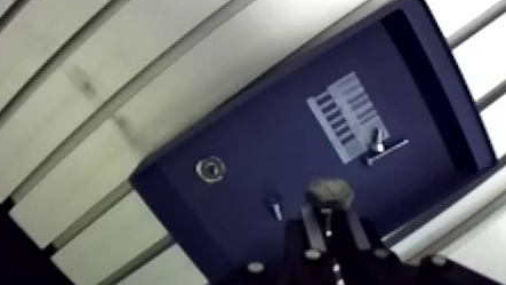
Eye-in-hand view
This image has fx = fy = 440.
- estimated width of the white label: 3.7 centimeters
- the slim bolt @ (379,143) → the dark tray @ (259,136) length: 7.8 centimeters
- range to the tiny screw: 29.3 centimeters
